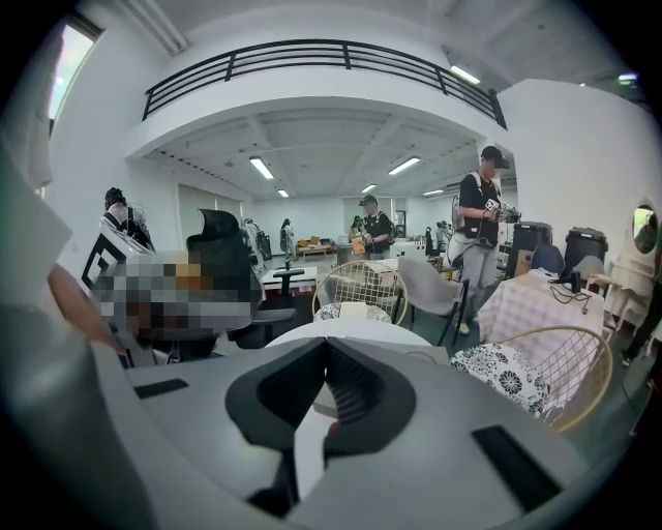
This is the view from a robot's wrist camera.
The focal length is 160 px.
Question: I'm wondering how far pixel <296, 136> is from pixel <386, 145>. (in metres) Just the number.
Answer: 1.78

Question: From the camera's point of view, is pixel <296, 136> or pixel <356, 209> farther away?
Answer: pixel <356, 209>

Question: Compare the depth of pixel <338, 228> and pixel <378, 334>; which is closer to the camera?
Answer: pixel <378, 334>

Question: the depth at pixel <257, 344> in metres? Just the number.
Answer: 0.72

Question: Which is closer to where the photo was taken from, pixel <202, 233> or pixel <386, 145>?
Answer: pixel <202, 233>

